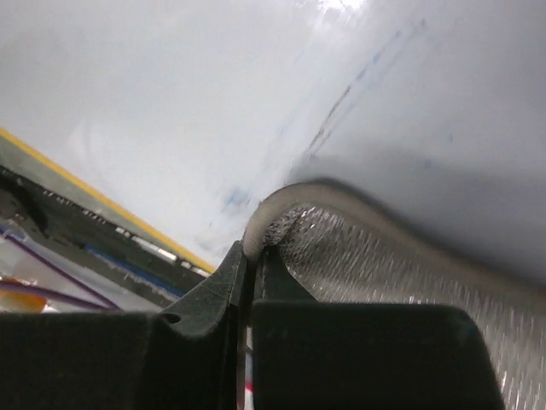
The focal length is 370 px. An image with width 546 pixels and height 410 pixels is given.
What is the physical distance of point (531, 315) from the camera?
11.5 cm

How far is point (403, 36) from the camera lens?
81 millimetres

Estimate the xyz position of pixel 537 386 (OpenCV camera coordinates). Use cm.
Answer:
(8.7, 5.9, 12.0)

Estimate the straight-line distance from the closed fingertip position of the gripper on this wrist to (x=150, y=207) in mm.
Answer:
79

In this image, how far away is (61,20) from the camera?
4.89 inches

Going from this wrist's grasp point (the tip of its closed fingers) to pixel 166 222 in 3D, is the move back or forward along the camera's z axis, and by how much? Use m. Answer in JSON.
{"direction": "forward", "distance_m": 0.054}

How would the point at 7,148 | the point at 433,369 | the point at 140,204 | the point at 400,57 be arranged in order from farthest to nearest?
the point at 7,148 > the point at 140,204 > the point at 400,57 > the point at 433,369

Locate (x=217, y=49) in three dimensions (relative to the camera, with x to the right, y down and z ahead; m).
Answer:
(-0.016, -0.044, 0.105)

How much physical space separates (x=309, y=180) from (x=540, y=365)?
0.314ft

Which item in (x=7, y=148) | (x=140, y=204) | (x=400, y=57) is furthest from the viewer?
(x=7, y=148)

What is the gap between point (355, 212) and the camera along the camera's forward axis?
0.393 ft

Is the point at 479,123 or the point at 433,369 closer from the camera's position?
the point at 433,369

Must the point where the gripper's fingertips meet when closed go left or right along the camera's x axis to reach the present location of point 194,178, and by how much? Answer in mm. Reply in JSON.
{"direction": "left", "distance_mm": 28}

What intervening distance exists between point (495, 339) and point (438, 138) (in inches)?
2.86

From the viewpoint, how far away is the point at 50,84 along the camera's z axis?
156 mm

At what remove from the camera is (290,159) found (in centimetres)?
12.4

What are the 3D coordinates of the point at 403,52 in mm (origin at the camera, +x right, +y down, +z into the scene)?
(30, -34, 83)

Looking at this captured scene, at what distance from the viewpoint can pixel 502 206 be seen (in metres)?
0.102

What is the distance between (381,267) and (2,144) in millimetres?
247

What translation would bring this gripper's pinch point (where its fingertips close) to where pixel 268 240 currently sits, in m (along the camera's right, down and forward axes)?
(0.004, -0.006, -0.023)

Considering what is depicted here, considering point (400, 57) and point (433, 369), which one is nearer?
point (433, 369)

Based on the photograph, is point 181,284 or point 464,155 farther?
point 181,284

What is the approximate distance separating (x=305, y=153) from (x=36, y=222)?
27.6 cm

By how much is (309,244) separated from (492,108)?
68 mm

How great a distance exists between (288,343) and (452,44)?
7.4cm

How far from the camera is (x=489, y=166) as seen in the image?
0.309ft

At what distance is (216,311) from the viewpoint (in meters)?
0.078
